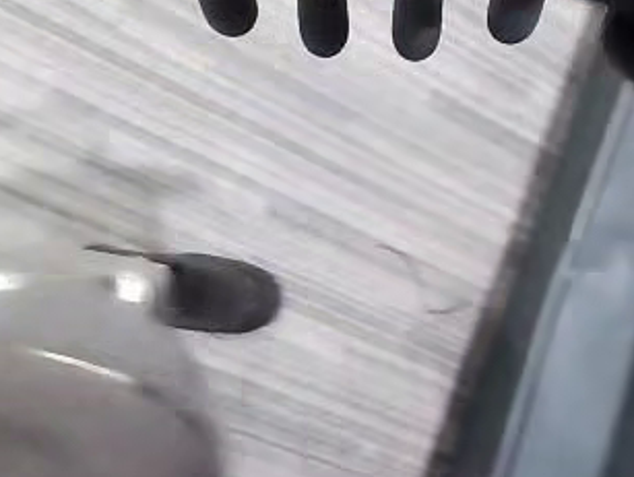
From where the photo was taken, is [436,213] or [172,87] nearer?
[172,87]

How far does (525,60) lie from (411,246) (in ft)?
0.83

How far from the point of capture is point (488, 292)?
65.1cm

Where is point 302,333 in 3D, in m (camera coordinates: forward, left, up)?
(0.610, 0.011, -0.089)

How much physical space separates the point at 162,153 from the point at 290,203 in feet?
0.41

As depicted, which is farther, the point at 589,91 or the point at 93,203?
the point at 589,91

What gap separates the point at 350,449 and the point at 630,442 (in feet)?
0.84

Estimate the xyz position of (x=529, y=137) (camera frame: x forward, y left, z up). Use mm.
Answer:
(671, -239, 114)

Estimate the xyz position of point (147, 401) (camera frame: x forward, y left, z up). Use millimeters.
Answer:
(229, 57, -55)

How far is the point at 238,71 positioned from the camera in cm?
60.2

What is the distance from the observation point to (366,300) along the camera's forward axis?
62.4cm

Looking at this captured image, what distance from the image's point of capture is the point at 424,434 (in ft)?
2.08

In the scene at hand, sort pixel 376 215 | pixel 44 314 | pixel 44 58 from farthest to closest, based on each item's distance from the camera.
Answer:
pixel 376 215 > pixel 44 58 > pixel 44 314

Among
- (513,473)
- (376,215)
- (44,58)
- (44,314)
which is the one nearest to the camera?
(44,314)

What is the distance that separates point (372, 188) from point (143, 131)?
0.22 m

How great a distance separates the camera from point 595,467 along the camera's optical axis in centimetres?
53.2

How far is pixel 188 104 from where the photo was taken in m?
0.59

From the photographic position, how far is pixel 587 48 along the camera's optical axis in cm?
69.3

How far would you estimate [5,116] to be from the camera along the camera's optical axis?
55.5cm

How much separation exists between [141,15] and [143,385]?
43.6 cm

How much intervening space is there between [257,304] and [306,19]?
446mm

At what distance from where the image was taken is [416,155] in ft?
2.10

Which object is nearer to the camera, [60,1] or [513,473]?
[513,473]
